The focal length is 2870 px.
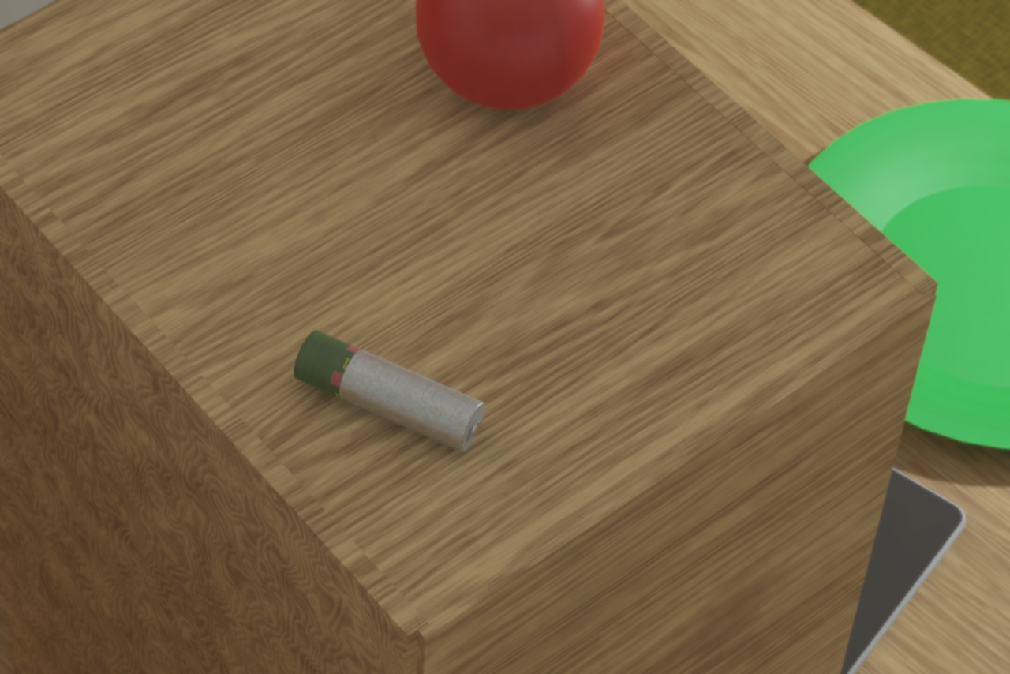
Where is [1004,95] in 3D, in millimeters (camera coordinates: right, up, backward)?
(460, 222, -2643)

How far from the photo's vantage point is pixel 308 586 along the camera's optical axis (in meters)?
0.99

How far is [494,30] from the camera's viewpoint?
1.02 meters

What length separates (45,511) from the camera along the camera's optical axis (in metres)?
1.21

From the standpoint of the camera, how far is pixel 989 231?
1.68 m

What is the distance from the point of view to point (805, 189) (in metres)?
1.05

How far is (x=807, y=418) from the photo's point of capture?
1.02 m

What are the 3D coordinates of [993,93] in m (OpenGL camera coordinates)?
(0.450, 0.224, -2.644)

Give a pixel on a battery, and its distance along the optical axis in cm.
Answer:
[389,391], 97.0 cm

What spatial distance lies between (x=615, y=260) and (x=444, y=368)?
0.08 metres

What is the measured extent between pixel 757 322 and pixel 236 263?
186 mm

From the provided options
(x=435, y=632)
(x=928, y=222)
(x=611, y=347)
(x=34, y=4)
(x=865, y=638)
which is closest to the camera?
(x=435, y=632)

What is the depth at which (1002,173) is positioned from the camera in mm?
1701

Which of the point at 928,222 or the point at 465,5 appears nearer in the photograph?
the point at 465,5

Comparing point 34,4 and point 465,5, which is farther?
point 34,4

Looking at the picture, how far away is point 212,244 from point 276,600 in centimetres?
12.9

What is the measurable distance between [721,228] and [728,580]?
135mm

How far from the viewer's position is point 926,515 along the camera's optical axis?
1.55 metres
